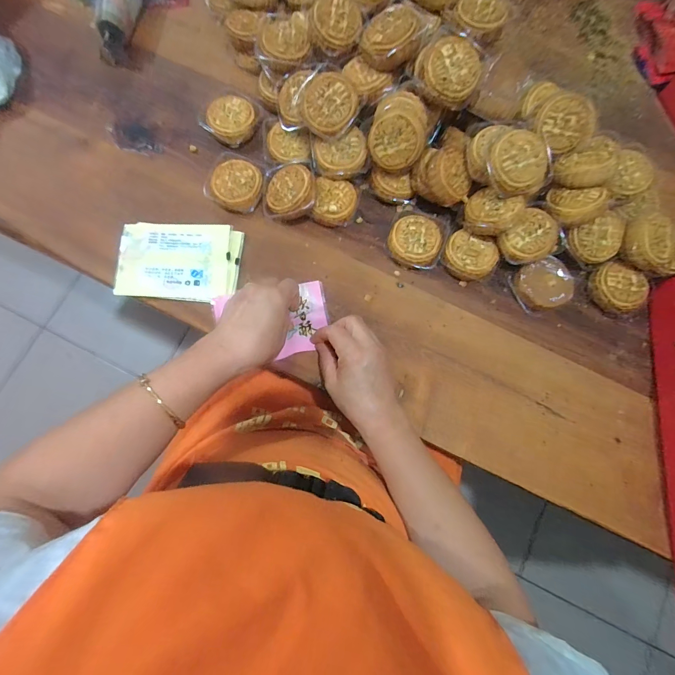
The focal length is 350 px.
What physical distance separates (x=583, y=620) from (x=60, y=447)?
1282 millimetres

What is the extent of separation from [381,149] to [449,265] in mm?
169

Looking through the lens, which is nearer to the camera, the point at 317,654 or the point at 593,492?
the point at 317,654

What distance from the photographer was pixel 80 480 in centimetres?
26.9

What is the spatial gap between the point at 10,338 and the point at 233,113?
134.9 centimetres

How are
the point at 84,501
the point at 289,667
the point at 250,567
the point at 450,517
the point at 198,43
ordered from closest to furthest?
the point at 289,667 → the point at 250,567 → the point at 84,501 → the point at 450,517 → the point at 198,43

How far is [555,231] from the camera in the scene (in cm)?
42.9

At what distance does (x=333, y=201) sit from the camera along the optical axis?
463 millimetres

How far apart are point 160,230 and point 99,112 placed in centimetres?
21.5

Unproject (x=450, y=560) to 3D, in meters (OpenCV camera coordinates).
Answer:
(0.107, 0.211, 0.333)

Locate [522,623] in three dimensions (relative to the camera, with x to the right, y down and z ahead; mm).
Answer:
(149, 230, 283)

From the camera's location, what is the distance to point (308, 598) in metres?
0.163

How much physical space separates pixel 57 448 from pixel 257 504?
183 millimetres

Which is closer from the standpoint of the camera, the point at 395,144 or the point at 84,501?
the point at 84,501

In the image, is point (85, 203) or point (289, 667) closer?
point (289, 667)

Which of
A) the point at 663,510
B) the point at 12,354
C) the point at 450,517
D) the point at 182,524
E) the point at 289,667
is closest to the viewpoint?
the point at 289,667

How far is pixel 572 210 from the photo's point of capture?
0.429m

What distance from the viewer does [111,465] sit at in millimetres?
280

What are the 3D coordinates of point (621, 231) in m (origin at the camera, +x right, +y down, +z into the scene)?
(0.352, -0.131, 0.437)

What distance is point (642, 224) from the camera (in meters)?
0.422

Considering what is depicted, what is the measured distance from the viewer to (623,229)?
1.433 feet

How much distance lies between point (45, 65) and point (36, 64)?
1.3 cm

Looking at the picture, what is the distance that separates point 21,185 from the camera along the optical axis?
1.582 ft
